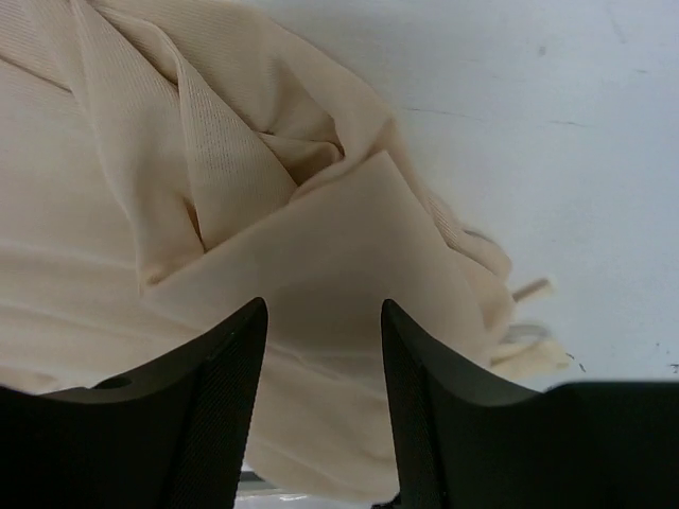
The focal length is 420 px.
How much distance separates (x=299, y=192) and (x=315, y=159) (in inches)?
0.58

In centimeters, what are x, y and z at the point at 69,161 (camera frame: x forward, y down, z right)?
(15.2, -3.7, -10.0)

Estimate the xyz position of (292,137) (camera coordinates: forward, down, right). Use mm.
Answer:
(153, -46, -18)

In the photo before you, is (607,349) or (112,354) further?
(607,349)

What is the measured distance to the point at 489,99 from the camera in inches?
6.12

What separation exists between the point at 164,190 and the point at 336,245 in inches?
2.52

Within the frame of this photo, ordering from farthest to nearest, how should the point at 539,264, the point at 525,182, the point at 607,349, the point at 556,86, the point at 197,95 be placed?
the point at 607,349
the point at 539,264
the point at 525,182
the point at 556,86
the point at 197,95

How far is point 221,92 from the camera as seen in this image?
0.14m

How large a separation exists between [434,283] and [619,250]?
111 millimetres

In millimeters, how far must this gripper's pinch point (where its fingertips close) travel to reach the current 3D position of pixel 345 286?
19

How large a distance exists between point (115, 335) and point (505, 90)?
19.0 cm

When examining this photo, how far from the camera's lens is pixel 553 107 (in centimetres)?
15.9

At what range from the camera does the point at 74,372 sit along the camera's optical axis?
194 mm

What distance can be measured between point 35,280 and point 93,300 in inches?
0.95

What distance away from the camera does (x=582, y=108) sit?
16.1 cm

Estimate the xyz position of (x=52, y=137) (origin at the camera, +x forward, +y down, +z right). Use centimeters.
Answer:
(14.6, -4.4, -10.2)

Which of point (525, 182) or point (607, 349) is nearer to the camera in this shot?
point (525, 182)

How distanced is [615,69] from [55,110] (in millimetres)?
201

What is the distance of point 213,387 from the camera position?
0.09 m

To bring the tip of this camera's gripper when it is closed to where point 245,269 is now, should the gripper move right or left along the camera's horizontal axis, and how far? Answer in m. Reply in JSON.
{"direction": "left", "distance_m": 0.028}

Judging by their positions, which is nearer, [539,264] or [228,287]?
[228,287]

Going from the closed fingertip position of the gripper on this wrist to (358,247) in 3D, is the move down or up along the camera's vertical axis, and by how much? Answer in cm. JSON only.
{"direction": "up", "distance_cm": 2.2}

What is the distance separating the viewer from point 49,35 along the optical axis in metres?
0.13

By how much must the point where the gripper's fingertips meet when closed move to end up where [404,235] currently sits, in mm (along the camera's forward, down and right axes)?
(9, -26, 31)

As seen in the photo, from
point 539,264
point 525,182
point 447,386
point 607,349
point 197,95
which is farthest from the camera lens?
point 607,349

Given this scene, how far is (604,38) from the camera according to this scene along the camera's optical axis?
0.476 ft

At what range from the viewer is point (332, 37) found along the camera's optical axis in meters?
0.14
